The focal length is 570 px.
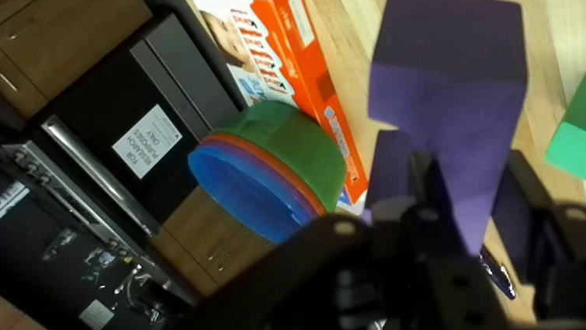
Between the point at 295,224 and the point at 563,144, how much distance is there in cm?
25.0

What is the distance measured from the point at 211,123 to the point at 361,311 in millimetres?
2992

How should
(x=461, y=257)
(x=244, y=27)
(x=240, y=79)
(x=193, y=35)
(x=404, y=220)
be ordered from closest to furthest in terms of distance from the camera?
(x=461, y=257), (x=404, y=220), (x=244, y=27), (x=240, y=79), (x=193, y=35)

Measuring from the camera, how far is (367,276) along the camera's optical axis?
0.385ft

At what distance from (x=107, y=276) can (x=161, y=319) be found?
551 millimetres

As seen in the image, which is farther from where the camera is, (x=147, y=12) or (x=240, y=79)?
(x=147, y=12)

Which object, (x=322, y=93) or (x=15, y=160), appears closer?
(x=322, y=93)

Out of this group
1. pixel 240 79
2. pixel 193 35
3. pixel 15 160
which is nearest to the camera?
pixel 240 79

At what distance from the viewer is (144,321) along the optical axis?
3570 millimetres

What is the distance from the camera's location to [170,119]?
9.459 ft

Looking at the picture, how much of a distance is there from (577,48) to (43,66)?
2.464m

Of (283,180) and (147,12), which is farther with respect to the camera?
(147,12)

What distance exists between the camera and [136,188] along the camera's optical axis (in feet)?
9.254

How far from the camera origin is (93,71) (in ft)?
8.378

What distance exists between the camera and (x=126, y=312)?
3454 millimetres

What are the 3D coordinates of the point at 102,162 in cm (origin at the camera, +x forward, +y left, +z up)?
(264.5, 82.9, 1.6)

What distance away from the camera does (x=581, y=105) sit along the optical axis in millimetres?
260

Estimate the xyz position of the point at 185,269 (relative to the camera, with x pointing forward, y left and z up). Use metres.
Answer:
(3.219, 0.570, -0.556)

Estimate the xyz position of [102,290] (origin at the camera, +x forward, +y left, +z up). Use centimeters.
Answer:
(328.8, 101.3, -67.1)

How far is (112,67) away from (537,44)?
99.37 inches

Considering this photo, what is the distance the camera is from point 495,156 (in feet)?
0.490

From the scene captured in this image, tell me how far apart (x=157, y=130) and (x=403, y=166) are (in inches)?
109.13

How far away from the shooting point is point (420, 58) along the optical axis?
143 mm
